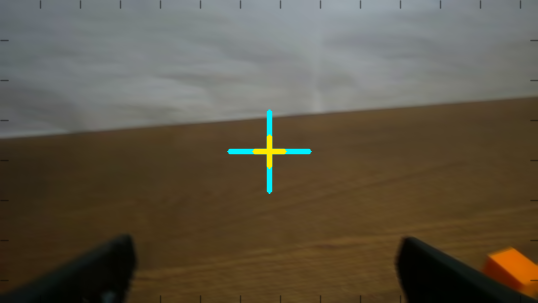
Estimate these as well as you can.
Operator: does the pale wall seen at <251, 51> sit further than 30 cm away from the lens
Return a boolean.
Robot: true
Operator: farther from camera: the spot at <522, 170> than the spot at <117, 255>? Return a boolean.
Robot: true
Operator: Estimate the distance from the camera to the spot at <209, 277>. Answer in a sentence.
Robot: The camera is 28.3 cm from the spot at <209, 277>.
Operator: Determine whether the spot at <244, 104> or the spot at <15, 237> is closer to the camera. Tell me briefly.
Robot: Looks like the spot at <15, 237>.
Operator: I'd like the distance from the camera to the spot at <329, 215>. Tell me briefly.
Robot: Looks like 36.2 cm.
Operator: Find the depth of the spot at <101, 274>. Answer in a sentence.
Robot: That's 8.2 cm.
